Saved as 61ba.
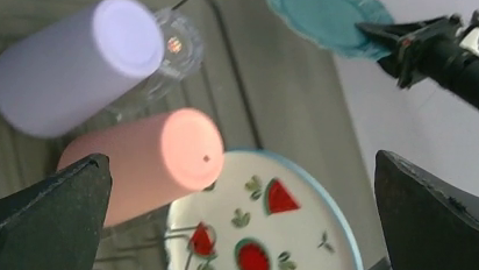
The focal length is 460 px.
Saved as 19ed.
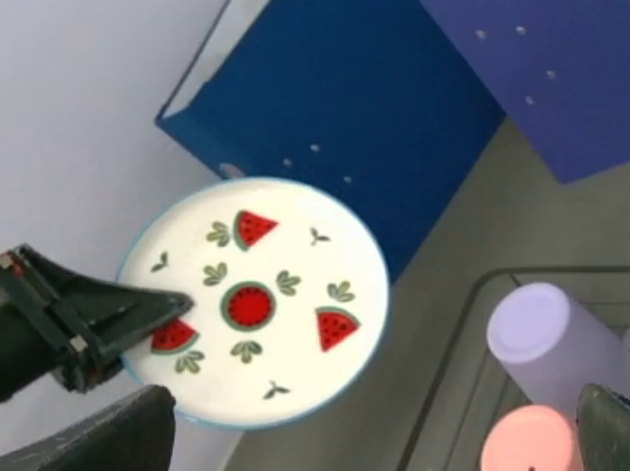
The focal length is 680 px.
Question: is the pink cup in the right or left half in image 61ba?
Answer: Left

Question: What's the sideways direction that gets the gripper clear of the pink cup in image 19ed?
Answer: Left

